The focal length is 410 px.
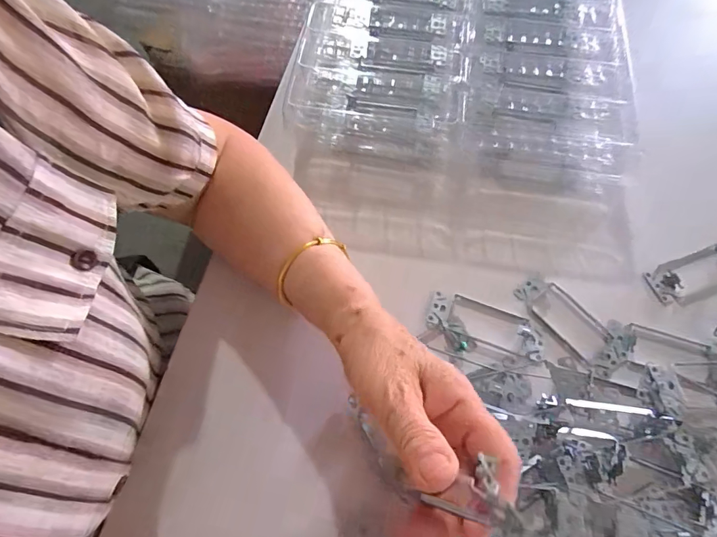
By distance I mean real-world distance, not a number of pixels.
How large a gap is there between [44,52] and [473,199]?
0.36m

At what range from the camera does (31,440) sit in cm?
21.7

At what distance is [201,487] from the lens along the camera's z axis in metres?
0.33

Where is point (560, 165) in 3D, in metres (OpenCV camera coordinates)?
(0.204, -0.104, 0.412)

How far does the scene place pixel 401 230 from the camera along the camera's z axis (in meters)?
0.42

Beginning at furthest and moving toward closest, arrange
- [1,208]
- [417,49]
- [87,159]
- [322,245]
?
1. [417,49]
2. [322,245]
3. [87,159]
4. [1,208]

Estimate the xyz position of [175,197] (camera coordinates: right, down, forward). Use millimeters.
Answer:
(-145, -57, 335)

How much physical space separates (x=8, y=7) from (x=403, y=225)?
314 mm

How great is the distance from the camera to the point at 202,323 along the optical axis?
375 mm

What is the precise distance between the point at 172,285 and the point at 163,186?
20.0 cm

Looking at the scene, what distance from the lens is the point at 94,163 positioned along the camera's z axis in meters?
0.26

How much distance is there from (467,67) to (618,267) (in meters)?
0.25

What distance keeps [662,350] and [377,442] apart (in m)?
0.26

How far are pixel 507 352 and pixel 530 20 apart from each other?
38.2cm

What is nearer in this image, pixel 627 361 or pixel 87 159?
pixel 87 159

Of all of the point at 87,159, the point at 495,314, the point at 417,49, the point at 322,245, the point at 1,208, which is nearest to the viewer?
the point at 1,208

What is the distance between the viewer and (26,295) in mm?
211

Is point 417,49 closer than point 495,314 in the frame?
No

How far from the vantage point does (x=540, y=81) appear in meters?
0.45

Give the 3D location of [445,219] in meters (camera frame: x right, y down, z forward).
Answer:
(0.090, -0.050, 0.423)

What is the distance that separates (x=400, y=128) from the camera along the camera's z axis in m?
0.42

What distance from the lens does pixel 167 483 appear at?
331 mm

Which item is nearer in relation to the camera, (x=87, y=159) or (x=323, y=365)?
(x=87, y=159)
